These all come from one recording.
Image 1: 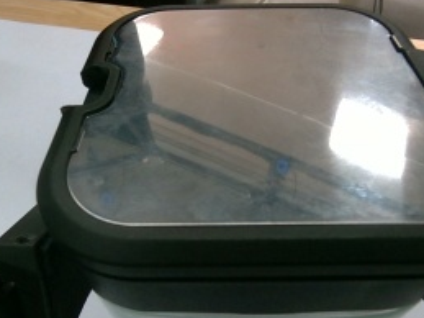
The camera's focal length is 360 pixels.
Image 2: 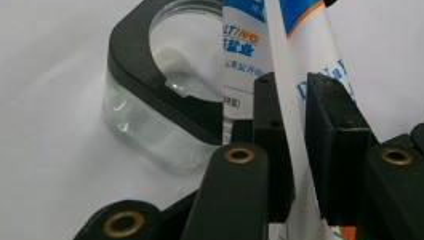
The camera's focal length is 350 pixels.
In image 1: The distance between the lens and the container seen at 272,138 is 0.074 m.
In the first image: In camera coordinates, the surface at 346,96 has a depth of 0.081 m.
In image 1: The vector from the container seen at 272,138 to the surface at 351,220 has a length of 0.023 m.
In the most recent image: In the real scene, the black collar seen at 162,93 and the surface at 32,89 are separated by 0.107 m, point to point.
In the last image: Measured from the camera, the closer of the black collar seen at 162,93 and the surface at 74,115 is the black collar seen at 162,93.
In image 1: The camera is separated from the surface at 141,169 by 0.070 m.
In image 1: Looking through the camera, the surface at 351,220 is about 0.060 m away.
